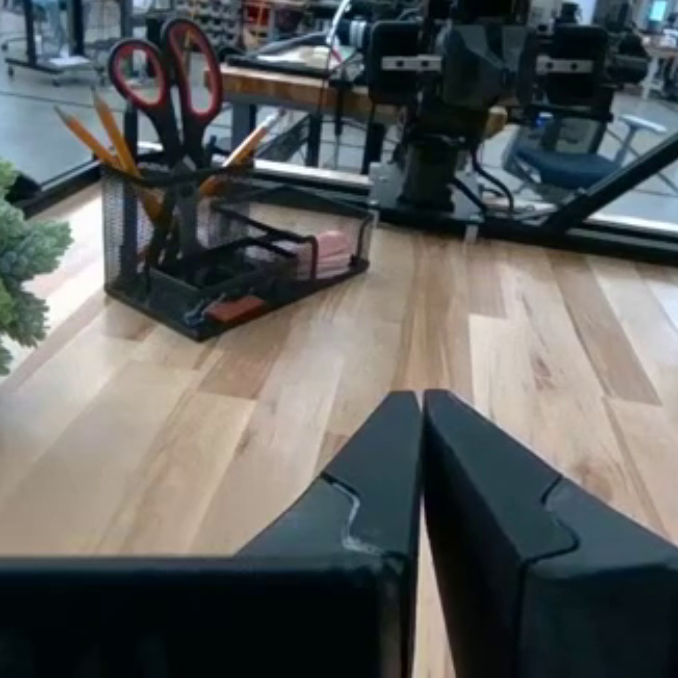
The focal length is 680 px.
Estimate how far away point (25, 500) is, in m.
0.308
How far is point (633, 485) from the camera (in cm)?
37.8
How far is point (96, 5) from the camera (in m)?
5.114
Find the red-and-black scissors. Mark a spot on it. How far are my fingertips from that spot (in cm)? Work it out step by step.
Where the fingertips would meet: pixel (433, 427), depth ≈ 11.0 cm
Red-and-black scissors: pixel (150, 67), depth ≈ 47.2 cm
Ahead = object depth - fingertip depth = 47.2 - 11.0 = 36.2 cm
Right of the fingertips ≈ -16.5 cm
Down from the fingertips ≈ -18.9 cm
Straight-line distance = √(ahead² + right² + down²) = √(36.2² + (-16.5)² + (-18.9)²) = 44.0 cm
